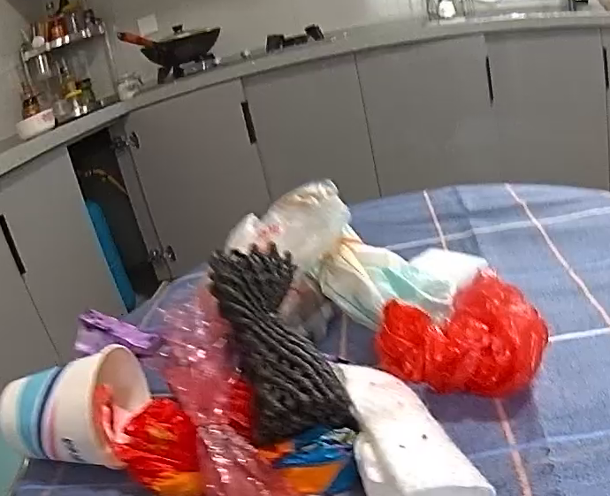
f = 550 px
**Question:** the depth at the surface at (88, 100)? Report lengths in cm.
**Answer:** It's 232.6 cm away.

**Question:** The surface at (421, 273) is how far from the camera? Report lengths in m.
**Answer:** The surface at (421, 273) sits about 0.348 m away.

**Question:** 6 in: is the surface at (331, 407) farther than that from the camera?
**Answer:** yes

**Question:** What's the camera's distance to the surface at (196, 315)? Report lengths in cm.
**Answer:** Its depth is about 27.3 cm.

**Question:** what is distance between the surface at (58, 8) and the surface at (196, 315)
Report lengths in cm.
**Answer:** Estimated: 249.2 cm.

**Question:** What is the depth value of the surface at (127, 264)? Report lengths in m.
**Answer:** Depth: 2.101 m.

